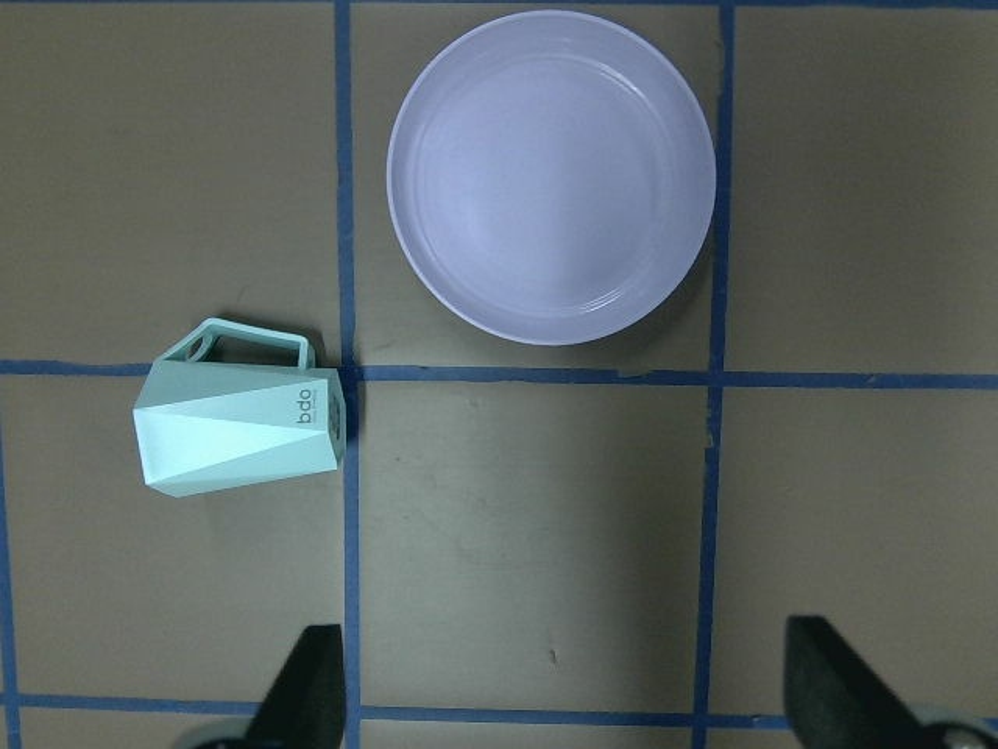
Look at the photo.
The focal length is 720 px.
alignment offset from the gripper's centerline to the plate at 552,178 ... 1.7 centimetres right / 14.9 centimetres up
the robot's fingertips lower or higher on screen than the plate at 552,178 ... lower
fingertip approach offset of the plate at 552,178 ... 31.8 centimetres
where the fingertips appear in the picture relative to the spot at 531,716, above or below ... above
